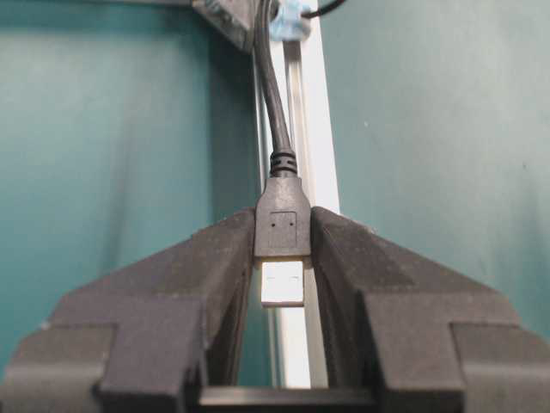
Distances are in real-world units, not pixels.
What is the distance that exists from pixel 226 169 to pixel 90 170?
0.061 m

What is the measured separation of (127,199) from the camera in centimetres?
24.3

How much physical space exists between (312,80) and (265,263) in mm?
135

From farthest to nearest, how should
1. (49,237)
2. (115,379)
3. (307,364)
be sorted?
(49,237), (307,364), (115,379)

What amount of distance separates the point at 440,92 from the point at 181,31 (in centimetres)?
14.0

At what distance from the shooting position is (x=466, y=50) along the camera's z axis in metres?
0.306

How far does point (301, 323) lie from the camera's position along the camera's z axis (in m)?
0.217

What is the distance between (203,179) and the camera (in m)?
0.253

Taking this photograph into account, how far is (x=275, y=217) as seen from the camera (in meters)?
0.139

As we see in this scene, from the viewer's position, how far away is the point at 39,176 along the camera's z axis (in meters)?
0.240

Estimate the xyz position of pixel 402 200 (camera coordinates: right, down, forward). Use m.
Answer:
(0.067, -0.001, 0.266)

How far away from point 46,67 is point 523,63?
0.256m

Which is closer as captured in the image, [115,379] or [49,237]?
[115,379]

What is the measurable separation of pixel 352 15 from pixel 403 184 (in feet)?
0.332

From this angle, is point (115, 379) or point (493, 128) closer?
point (115, 379)

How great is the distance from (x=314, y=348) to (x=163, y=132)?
121 mm

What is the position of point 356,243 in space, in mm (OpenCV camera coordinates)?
(18, 8, 109)

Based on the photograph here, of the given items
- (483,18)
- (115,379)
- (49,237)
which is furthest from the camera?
(483,18)

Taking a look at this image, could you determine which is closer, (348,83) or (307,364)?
(307,364)

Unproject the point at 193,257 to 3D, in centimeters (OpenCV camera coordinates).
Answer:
(-1.3, 1.0, 10.3)

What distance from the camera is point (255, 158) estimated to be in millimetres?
261

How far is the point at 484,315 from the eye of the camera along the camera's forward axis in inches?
2.94

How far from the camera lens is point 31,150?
0.799 feet
